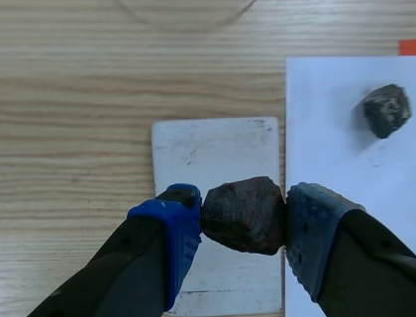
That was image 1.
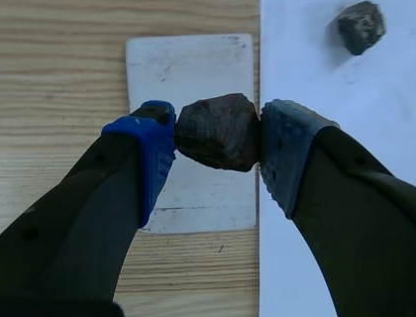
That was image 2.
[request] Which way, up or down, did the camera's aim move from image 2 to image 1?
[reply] up
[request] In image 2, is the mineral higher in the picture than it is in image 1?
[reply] yes
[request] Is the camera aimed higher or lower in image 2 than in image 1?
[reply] lower
